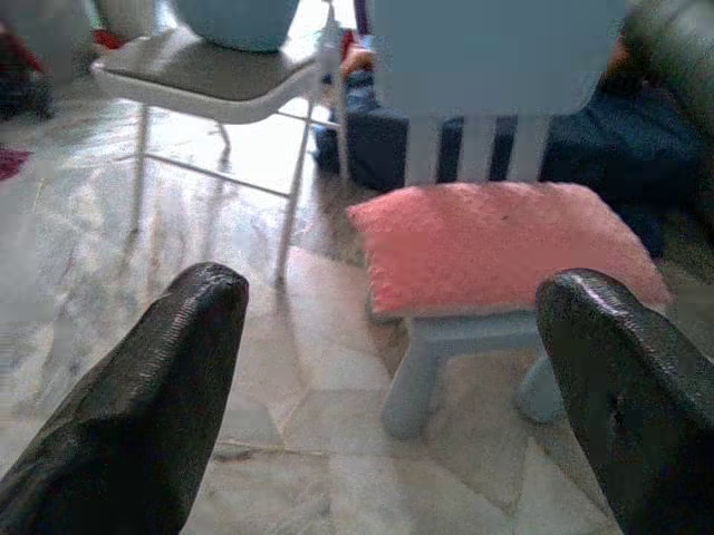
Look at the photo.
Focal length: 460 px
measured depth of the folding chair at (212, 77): 84 cm
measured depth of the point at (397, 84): 65 cm
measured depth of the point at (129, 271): 104 cm
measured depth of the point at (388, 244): 63 cm
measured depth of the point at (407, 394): 75 cm
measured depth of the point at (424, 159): 73 cm
